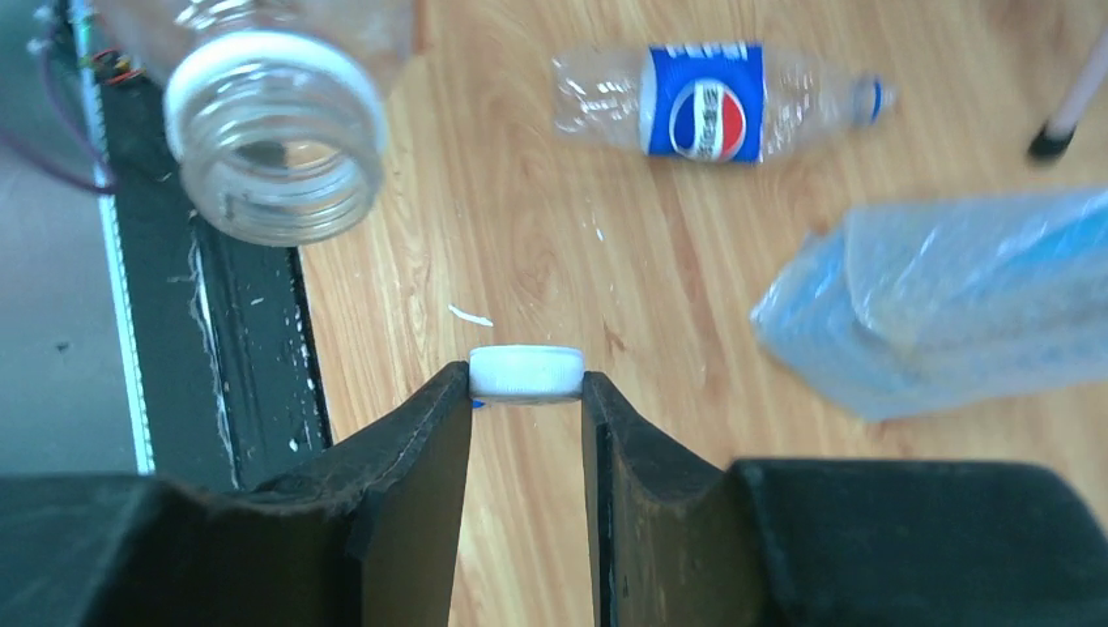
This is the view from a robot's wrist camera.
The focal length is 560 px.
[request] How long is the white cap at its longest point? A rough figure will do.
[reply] I'd put the white cap at 3cm.
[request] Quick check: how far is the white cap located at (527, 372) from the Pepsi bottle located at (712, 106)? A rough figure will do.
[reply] Roughly 29cm in a straight line.
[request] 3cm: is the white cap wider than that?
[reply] No.
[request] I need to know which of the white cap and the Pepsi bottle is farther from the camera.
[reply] The Pepsi bottle, I'd say.
